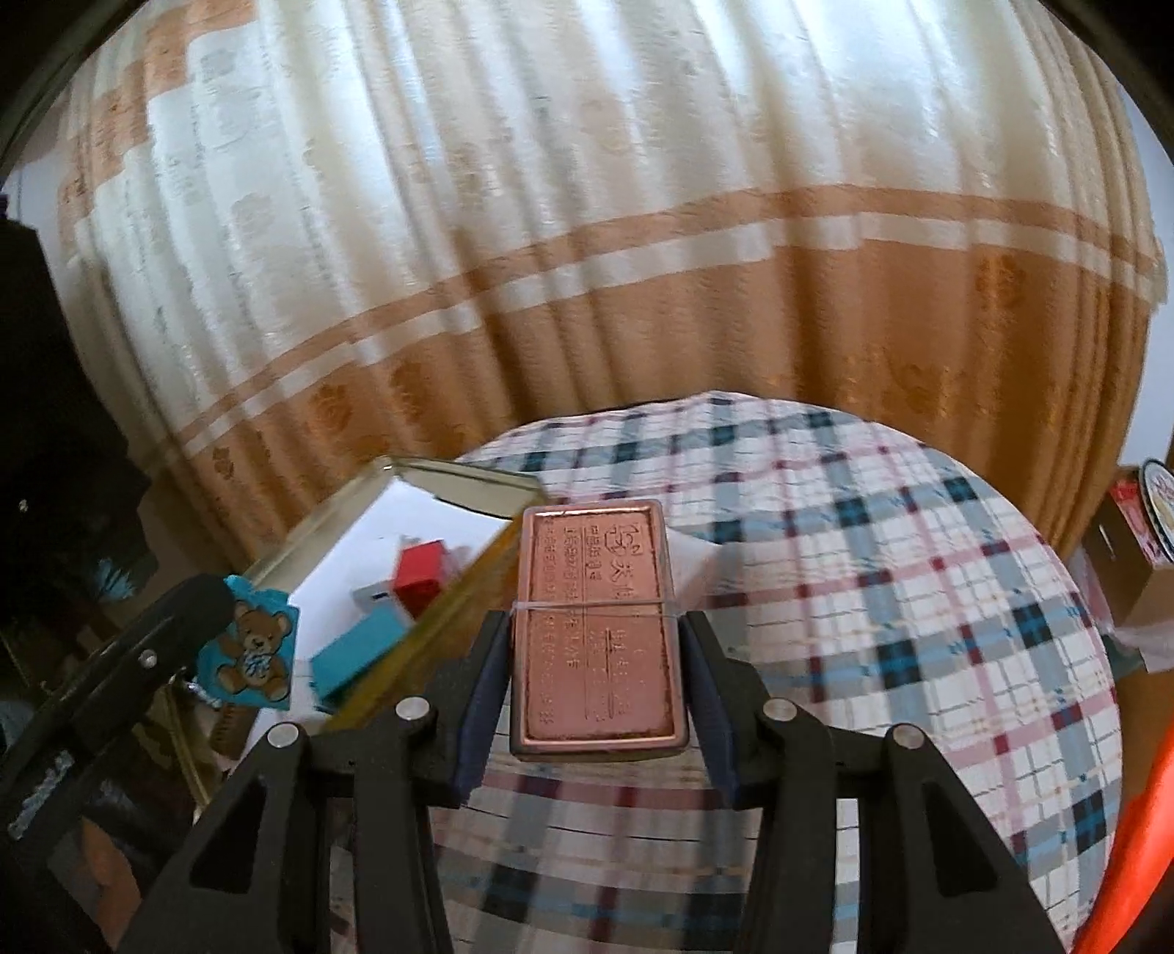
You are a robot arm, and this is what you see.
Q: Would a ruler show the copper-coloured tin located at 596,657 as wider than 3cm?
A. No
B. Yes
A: B
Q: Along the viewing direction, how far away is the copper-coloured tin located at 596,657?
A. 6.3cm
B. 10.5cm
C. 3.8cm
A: B
